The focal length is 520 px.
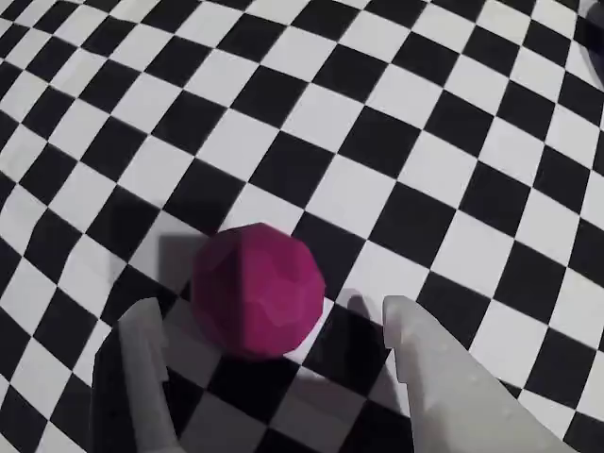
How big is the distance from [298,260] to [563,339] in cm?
8.3

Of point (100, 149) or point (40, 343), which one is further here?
point (100, 149)

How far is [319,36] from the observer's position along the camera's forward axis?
17.7 centimetres

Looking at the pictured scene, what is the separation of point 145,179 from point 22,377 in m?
0.082

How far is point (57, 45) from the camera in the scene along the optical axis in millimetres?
180

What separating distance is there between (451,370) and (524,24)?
0.512 feet

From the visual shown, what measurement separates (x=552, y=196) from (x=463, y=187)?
31 millimetres

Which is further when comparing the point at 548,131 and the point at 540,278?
the point at 548,131

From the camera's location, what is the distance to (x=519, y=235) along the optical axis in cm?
15.1

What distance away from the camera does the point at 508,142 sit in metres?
0.163

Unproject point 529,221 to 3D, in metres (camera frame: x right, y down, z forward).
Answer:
(0.060, -0.001, 0.153)

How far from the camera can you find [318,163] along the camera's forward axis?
159 mm

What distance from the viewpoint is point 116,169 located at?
6.26 inches

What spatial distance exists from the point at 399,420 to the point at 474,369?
5.3 centimetres

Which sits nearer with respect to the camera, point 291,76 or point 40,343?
point 40,343

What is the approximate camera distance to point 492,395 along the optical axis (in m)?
0.079

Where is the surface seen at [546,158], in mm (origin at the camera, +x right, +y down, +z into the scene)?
(70, -22, 162)

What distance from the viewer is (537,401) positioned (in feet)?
0.432

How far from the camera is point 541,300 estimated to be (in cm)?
14.3

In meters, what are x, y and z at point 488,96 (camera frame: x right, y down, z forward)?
(0.052, -0.044, 0.170)

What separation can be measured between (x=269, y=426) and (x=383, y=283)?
0.171 feet
